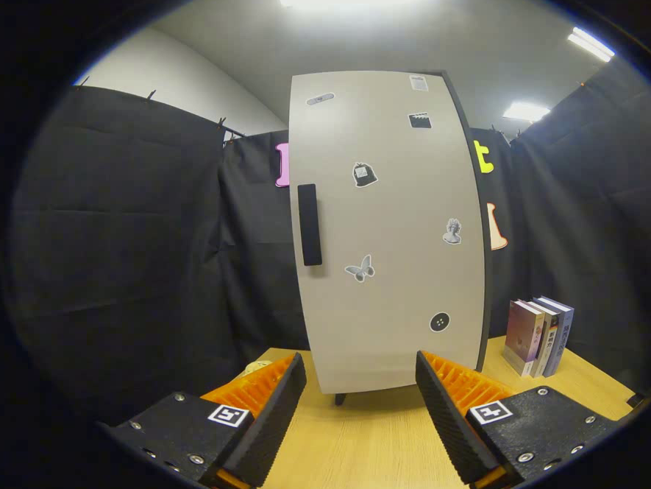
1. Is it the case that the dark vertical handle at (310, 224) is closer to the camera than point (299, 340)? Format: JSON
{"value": true}
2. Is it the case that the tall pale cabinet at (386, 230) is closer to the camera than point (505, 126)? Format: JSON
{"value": true}
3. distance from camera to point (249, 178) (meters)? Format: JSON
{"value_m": 1.27}
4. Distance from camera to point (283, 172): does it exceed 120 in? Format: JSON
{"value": false}
